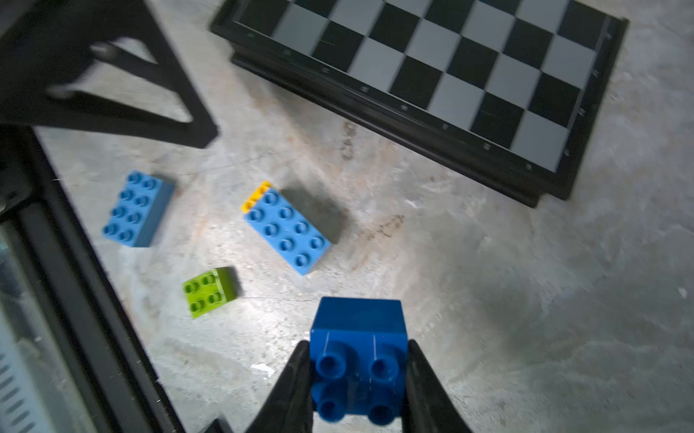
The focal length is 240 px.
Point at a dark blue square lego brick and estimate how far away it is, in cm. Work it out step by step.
Position in the image: (358, 350)
Opposite edges: (311, 359), (406, 363)
Size in pixels = √((406 − 311)² + (363 − 359)²) = 95 px
Real size ≈ 2.9 cm
Depth = focal length × real size ÷ size in pixels = 240 × 2.9 ÷ 95 = 7.3 cm
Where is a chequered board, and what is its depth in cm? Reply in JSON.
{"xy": [490, 64], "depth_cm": 22.1}
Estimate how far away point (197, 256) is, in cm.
23.5
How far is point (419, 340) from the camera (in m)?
0.228
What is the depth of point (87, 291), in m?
0.233
